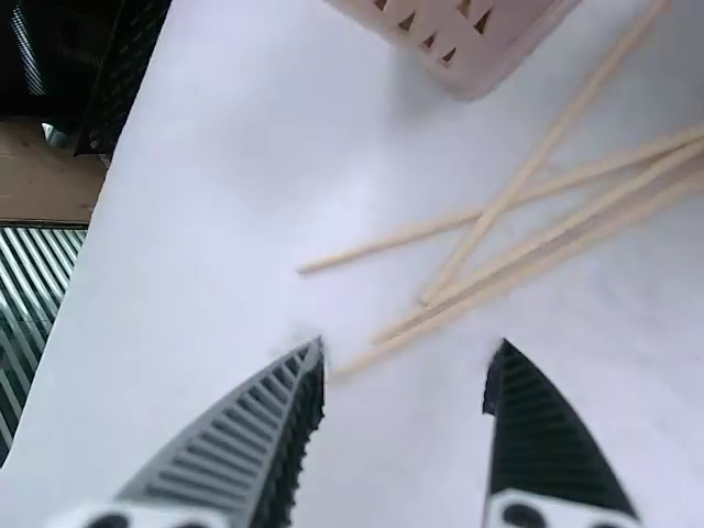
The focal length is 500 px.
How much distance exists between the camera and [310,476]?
0.864 ft

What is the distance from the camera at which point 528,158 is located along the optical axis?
20.4cm

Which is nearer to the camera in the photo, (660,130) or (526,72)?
(660,130)

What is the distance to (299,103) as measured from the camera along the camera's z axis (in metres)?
0.277

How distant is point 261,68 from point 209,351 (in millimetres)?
177

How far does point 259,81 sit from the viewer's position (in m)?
0.298

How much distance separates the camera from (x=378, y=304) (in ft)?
0.793

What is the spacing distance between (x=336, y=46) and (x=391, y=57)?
37mm

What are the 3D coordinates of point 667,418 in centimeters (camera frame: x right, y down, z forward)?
(10.8, 5.3, 17.1)

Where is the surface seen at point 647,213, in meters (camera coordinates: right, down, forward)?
(0.105, -0.018, 0.178)

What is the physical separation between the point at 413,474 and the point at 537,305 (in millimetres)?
97

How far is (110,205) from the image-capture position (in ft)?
1.308

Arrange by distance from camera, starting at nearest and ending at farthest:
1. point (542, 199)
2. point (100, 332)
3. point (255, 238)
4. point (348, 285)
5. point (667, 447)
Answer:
point (667, 447), point (542, 199), point (348, 285), point (255, 238), point (100, 332)

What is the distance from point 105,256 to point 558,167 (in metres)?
0.347

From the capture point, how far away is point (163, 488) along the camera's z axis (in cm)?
8.2

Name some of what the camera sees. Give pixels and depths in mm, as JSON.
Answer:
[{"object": "basket", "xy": [462, 33], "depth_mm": 183}, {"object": "loose chopsticks", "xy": [550, 235], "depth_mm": 196}]

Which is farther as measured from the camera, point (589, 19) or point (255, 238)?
point (255, 238)

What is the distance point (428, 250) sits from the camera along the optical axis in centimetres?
22.7
